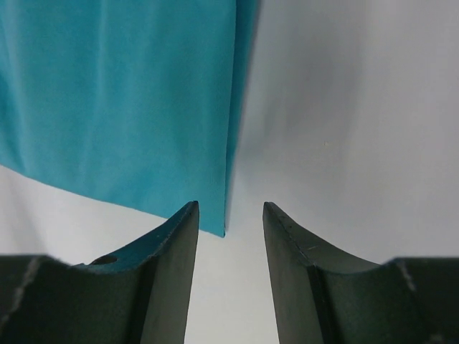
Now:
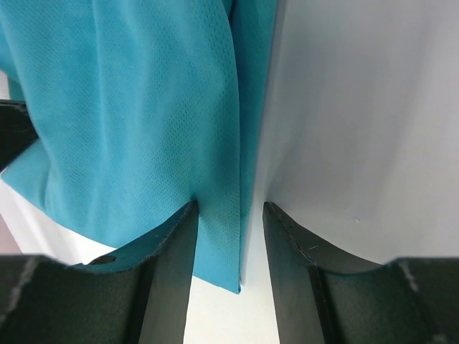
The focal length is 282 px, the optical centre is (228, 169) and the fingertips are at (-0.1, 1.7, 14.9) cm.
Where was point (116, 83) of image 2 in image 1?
[120, 26]
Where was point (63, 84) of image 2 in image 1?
[64, 29]
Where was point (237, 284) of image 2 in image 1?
[222, 229]
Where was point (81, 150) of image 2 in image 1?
[76, 96]
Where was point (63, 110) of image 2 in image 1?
[62, 56]
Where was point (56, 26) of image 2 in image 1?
out of view
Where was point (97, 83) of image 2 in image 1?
[99, 27]
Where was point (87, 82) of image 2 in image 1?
[90, 28]
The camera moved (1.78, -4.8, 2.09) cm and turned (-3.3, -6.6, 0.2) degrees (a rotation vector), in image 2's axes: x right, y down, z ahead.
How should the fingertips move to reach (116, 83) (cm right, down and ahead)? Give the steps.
Match in image 1: (120, 26)
Lens distortion: small
Corrected for the turn = (120, 26) rotated by (3.3, 6.6, -0.2) degrees = (153, 11)
Shift in y = 11 - 83 = -72 px
Pixels from centre = 11 - 169 = -158 px
Depth = (focal length × move down - pixels from centre × move ahead) / shift = (282 × (-4.8) - (-158) × 2.09) / (-72) = (-1353.6 - (-330.22)) / (-72) = -1023.38 / (-72) = 14.2 cm
Right of the camera = (x - centre x) × depth / focal length = (116 - 228) × 14.2 / 282 = -5.6 cm
Down from the camera = (y - centre y) × depth / focal length = (83 - 169) × 14.2 / 282 = -4.3 cm
Offset = (right, down, depth) - fingertips = (-5.6, -4.3, 14.2) - (-0.1, 1.7, 14.9) = (-5.5, -6.0, -0.7) cm
Would closing now pinch that exact spot? no
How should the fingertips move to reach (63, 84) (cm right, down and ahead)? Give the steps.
Match in image 1: (64, 29)
Lens distortion: small
Corrected for the turn = (64, 29) rotated by (3.3, 6.6, -0.2) degrees = (100, 18)
Shift in y = 18 - 84 = -66 px
Pixels from centre = 18 - 169 = -151 px
Depth = (focal length × move down - pixels from centre × move ahead) / shift = (282 × (-4.8) - (-151) × 2.09) / (-66) = (-1353.6 - (-315.59)) / (-66) = -1038.01 / (-66) = 15.7 cm
Right of the camera = (x - centre x) × depth / focal length = (63 - 228) × 15.7 / 282 = -9.2 cm
Down from the camera = (y - centre y) × depth / focal length = (84 - 169) × 15.7 / 282 = -4.7 cm
Offset = (right, down, depth) - fingertips = (-9.2, -4.7, 15.7) - (-0.1, 1.7, 14.9) = (-9.1, -6.4, 0.8) cm
Would closing now pinch that exact spot? no
